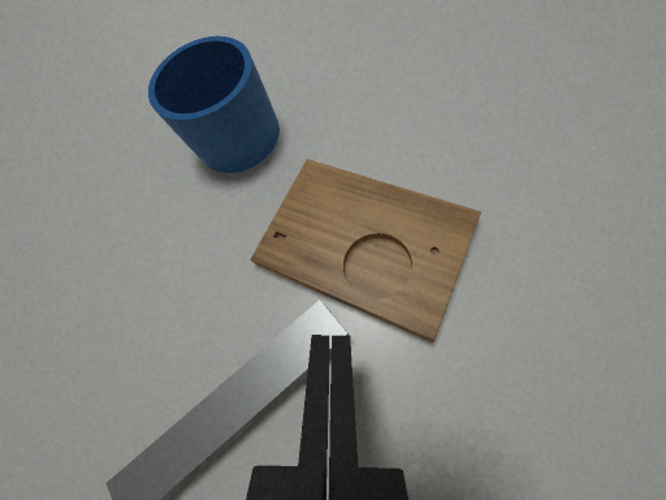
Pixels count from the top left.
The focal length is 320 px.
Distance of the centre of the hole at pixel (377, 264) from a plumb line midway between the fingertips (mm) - 56 mm
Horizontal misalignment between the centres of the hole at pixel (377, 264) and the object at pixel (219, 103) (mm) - 159 mm
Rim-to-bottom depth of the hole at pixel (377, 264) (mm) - 7 mm
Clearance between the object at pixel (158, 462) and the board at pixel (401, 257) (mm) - 6 mm
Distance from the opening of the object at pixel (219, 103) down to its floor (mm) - 56 mm
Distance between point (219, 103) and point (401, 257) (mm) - 144 mm
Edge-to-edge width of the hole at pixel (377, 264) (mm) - 41 mm
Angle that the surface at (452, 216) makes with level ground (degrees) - 0°
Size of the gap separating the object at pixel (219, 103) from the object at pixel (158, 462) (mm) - 122 mm
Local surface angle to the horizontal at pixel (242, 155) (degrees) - 88°
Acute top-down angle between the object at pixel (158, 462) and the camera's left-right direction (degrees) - 39°
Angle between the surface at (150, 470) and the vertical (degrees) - 90°
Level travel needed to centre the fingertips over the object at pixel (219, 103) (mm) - 190 mm
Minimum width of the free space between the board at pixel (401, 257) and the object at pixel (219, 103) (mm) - 36 mm
